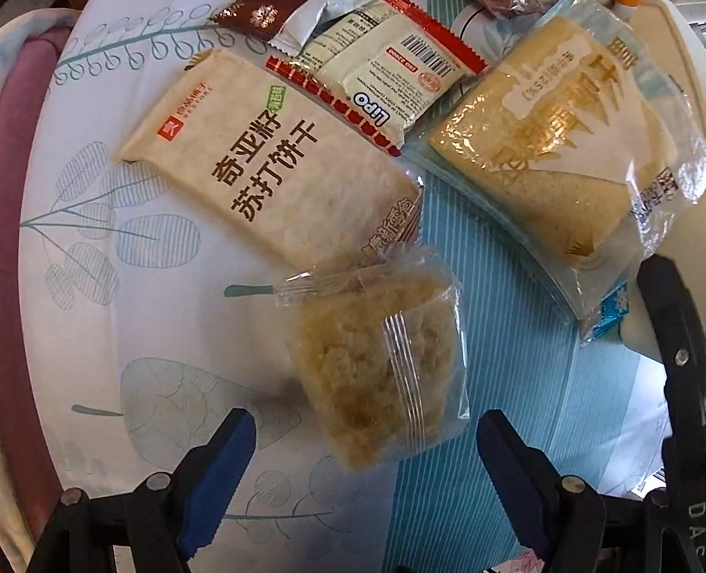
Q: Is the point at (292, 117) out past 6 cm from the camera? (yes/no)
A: yes
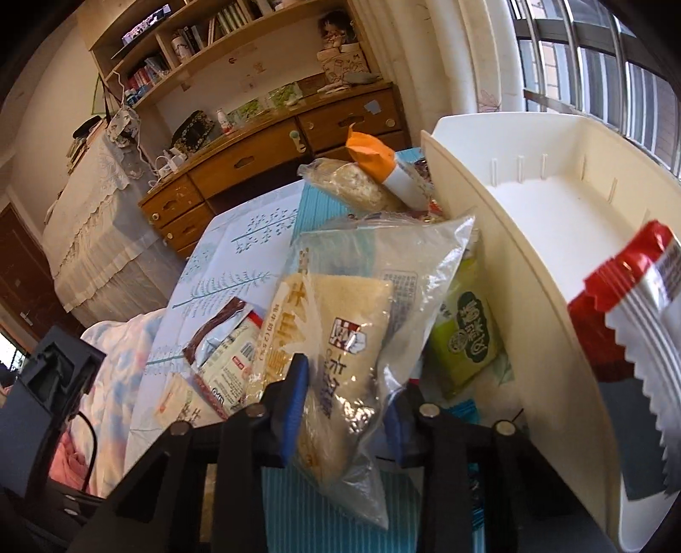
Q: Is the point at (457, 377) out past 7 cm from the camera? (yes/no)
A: yes
